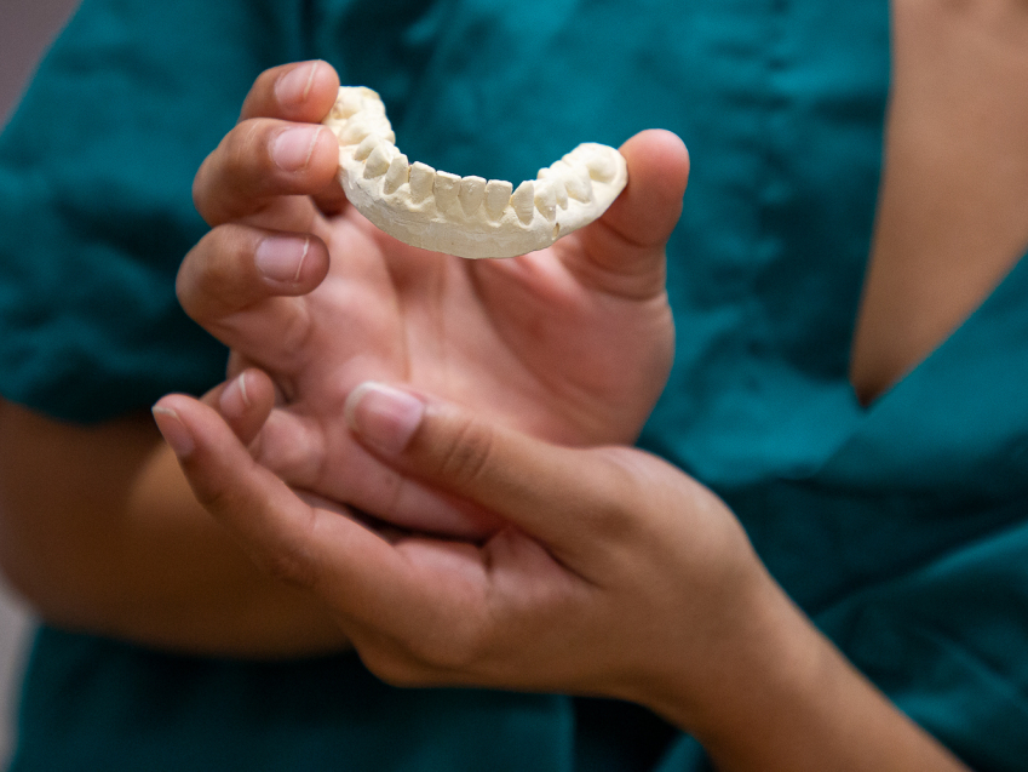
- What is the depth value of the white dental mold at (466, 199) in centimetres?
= 36.6
